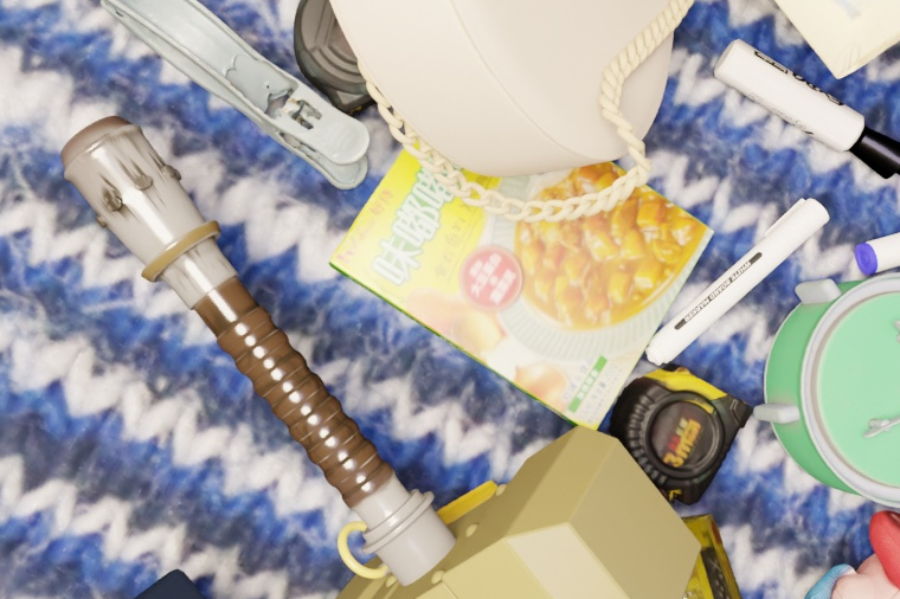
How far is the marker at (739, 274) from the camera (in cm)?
61.1
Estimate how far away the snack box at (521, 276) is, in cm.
58.8
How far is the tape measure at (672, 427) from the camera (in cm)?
58.7
